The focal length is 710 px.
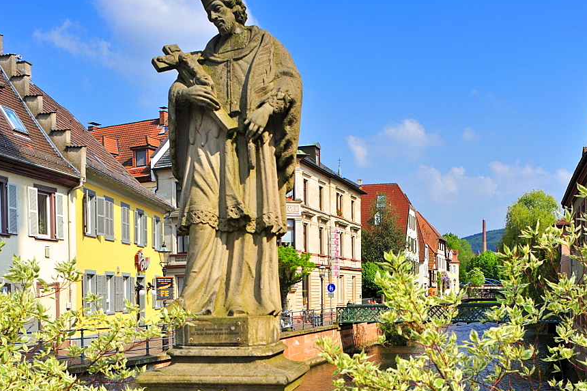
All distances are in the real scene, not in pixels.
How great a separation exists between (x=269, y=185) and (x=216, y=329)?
1014mm

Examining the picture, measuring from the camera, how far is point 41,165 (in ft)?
72.8

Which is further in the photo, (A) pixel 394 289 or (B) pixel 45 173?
(B) pixel 45 173

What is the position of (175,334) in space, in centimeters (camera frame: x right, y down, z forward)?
(-76, 90, 465)

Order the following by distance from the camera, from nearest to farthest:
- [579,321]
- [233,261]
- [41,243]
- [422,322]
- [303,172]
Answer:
[422,322]
[579,321]
[233,261]
[41,243]
[303,172]

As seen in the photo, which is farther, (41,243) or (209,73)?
(41,243)

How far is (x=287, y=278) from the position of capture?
3682cm

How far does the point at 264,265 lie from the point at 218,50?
1.59 metres

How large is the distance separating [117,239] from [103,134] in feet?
71.2

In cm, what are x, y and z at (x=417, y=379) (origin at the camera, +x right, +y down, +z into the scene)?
(56, 82, 321)

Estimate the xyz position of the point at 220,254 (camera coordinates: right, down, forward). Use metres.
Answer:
(-0.49, 0.39, 4.82)

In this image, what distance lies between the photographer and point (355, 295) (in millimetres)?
57229

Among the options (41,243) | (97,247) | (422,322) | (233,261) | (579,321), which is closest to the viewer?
(422,322)

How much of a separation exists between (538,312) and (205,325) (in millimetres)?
2081

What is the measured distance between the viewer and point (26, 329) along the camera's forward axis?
13.6 feet

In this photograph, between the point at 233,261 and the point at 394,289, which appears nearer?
the point at 394,289

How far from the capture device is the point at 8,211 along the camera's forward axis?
68.5ft

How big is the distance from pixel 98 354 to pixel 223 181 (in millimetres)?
1413

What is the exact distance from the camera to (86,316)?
4.15 m

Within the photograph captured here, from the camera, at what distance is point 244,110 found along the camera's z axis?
4.88 metres

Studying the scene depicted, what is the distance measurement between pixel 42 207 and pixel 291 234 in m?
23.6

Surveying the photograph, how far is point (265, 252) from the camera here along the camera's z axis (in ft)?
15.8

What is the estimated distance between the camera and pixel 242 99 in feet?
16.1
